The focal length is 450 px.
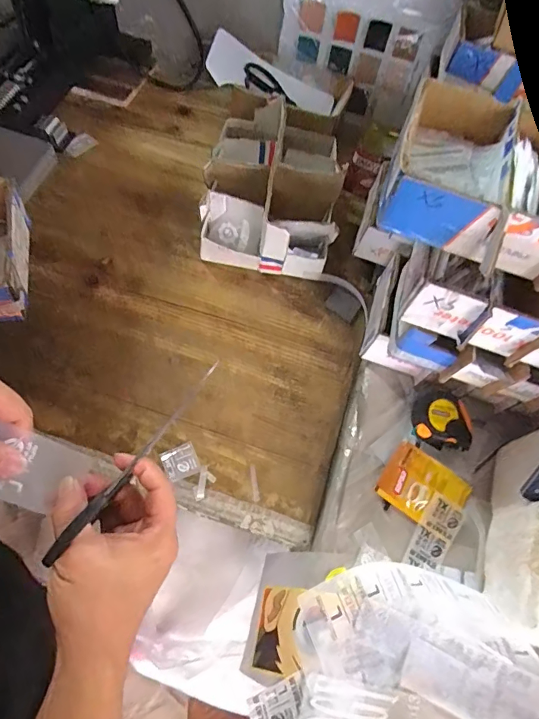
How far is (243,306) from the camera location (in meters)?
0.719

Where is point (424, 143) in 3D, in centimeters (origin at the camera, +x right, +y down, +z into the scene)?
(16.6, -23.1, 48.4)

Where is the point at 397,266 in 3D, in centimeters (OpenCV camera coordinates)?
(18.8, -13.7, 66.2)

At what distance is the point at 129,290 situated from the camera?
2.377 feet

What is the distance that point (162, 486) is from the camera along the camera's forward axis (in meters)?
0.328

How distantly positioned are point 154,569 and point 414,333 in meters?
0.390

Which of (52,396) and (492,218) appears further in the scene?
(52,396)

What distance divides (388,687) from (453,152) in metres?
0.591

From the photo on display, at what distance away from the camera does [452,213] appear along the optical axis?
16.65 inches

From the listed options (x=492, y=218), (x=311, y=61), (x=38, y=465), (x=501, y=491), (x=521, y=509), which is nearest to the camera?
(x=38, y=465)

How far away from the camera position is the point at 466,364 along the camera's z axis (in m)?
0.539

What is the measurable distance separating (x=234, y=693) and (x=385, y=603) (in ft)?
2.119

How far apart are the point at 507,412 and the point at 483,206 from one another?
0.378 m

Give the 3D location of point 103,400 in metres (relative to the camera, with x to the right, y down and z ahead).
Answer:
(-0.234, 0.058, 0.636)

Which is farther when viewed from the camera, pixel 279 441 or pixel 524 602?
pixel 279 441

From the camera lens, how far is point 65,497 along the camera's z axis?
1.016ft

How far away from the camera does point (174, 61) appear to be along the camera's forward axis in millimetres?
1004

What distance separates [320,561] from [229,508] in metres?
0.132

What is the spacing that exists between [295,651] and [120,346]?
0.464 metres

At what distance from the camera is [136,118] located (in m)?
0.925

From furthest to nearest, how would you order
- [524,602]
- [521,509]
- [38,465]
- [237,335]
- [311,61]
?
1. [311,61]
2. [237,335]
3. [521,509]
4. [524,602]
5. [38,465]

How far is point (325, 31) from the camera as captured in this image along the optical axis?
82.6 cm

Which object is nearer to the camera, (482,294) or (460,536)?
(482,294)
